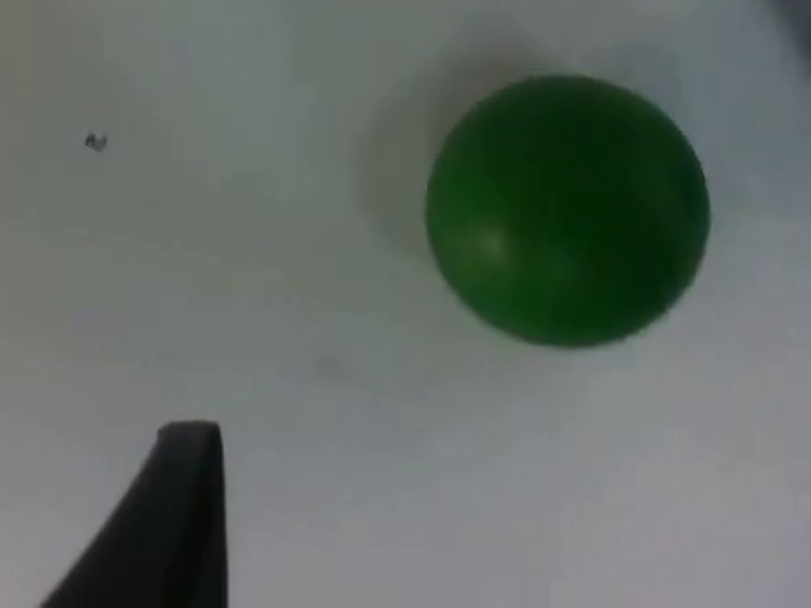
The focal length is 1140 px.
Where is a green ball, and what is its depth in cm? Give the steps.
Position in the image: (569, 217)
Edges: (469, 112), (665, 308)
Apparent size = sqrt((665 - 469)^2 + (308 - 112)^2) = 277 px
Physical size: about 4.3 cm
Distance = focal length * physical size / apparent size = 1140 * 4.3 / 277 = 17.7 cm
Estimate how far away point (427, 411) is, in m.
0.214
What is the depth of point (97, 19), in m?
0.206
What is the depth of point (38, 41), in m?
0.206
